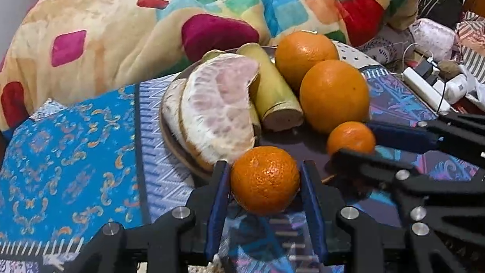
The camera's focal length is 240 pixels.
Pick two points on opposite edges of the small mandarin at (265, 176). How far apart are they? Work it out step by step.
Physical size ≈ 3.5 cm
Endpoints: (265, 146), (265, 215)
Apparent size = 215 - 146 = 69 px
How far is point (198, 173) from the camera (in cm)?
15.4
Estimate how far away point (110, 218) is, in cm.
13.9
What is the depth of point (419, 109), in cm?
25.2
